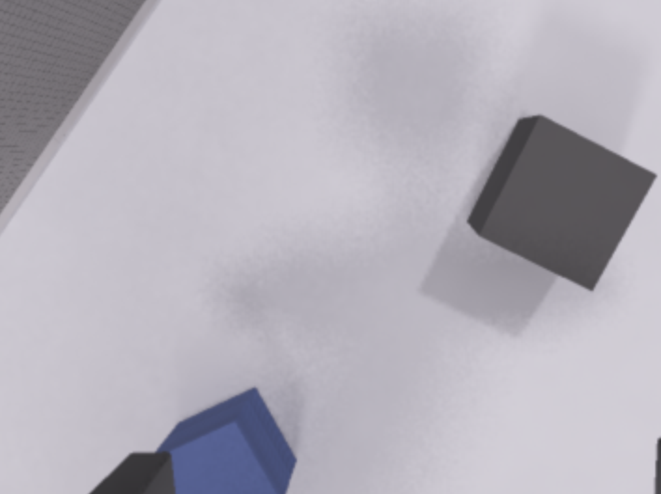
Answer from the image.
Input: left or right of the jaws: the point at [83, 345]
1) left
2) right
Output: 1
Input: What planar nudge makes the fingers point straight at the block at pixel [559, 200]?
1) 1.9 inches to the right, 1.8 inches up
2) 1.9 inches to the left, 1.8 inches up
3) 1.9 inches to the right, 1.8 inches down
4) 1.9 inches to the left, 1.8 inches down
Output: 1
Input: Along the approach direction, how far must the gripper still advance to reach the block at pixel [559, 200]?
1) 2.1 inches
2) 4.0 inches
Output: 2
Input: Depth reading at the cube at pixel [228, 465]?
1) 10.0 inches
2) 16.9 inches
Output: 1
Input: Left or right of the gripper: the cube at pixel [228, 465]?
1) left
2) right
Output: 1
Input: How far apart sideways are the gripper tips and the point at [45, 386], and in what direction?
1) 5.9 inches to the left
2) 5.9 inches to the right
Output: 1
